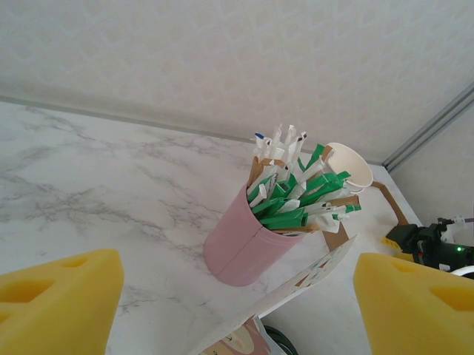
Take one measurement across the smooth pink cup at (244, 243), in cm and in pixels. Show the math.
True span ~ 9.6 cm
Endpoints: (218, 221), (270, 265)
Span in the image = sqrt((270 - 218)**2 + (265 - 221)**2) = 68 px
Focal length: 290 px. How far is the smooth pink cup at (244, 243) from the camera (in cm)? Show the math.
Depth = focal length * true span / span in the image = 290 * 9.6 / 68 = 40.9 cm
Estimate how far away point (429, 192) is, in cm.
83.2
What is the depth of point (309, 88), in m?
0.632
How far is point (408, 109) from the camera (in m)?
0.760
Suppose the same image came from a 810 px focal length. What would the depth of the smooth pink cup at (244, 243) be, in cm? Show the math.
Depth = focal length * true span / span in the image = 810 * 9.6 / 68 = 114.4 cm
